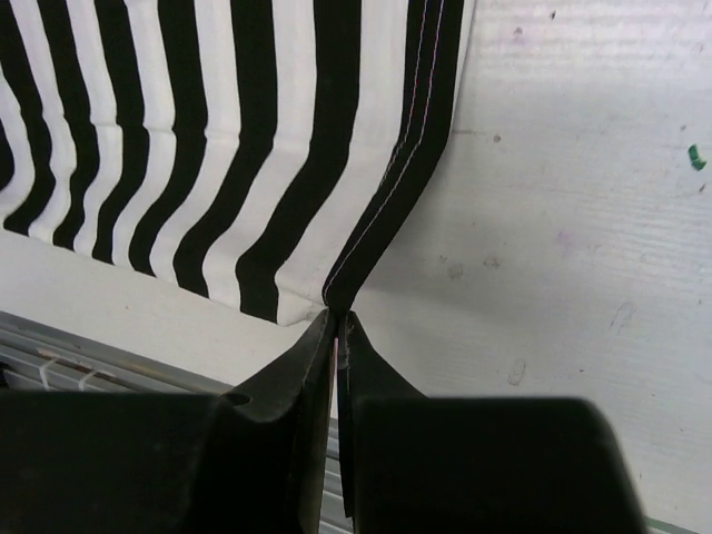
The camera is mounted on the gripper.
Operator: the surface at (x=664, y=79) or the surface at (x=218, y=124) nearer to camera
Robot: The surface at (x=664, y=79).
Operator: Find the distance between the surface at (x=302, y=508) and the camera.
Robot: 72 mm.
Operator: Distance of the surface at (x=312, y=237) from the lens?
Robot: 194 mm.
Operator: Guess how far the surface at (x=234, y=111) is from the lens.
Robot: 194 mm.
